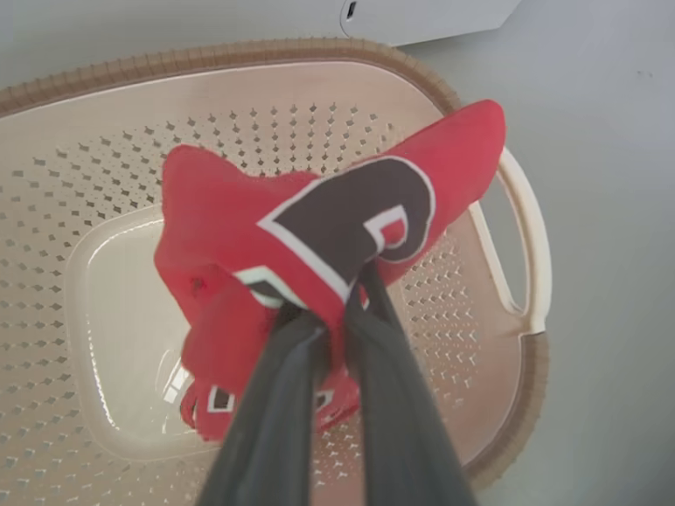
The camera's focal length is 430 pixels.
Camera distance of the spot at pixel x=487, y=306? Measure in centimeters. Number only.
23.6
What's the z-distance of the spot at pixel x=574, y=161 from the camera? Measure in centimeters. Number only.
40.4
whether the spot at pixel x=448, y=62 is farther from the viewer than the spot at pixel x=107, y=170
Return a boolean.
True
